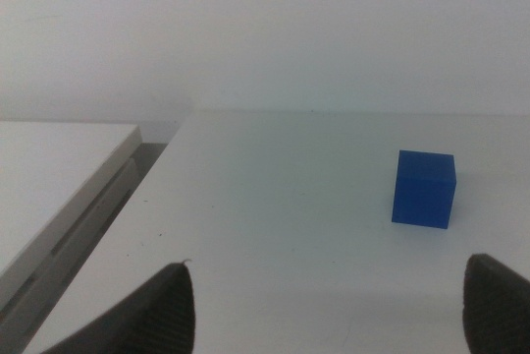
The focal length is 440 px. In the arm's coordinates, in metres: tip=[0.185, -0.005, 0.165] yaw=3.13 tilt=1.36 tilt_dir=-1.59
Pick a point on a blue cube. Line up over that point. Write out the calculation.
Blue cube: pixel (426, 170)
Where the gripper would land: below the image
Offset right in the image ≈ 0.100 m
Offset up in the image ≈ 0.246 m
Image right, in the arm's axes = (cos(yaw), sin(yaw)) = (cos(3.13), sin(3.13)) = (-1.000, 0.012)
Image up, in the arm's axes = (-sin(yaw), cos(yaw)) = (-0.012, -1.000)
Move = offset right × image right + offset up × image up = 0.100 × (-1.000, 0.012) + 0.246 × (-0.012, -1.000) = (-0.103, -0.245) m
Goal = tip + move = (0.185, -0.005) + (-0.103, -0.245) = (0.082, -0.250) m
Distance to move = √((-0.103)² + (-0.245)²) = 0.266 m
Lined up already (within 0.02 m)? 0.266 ≥ 0.02, so no
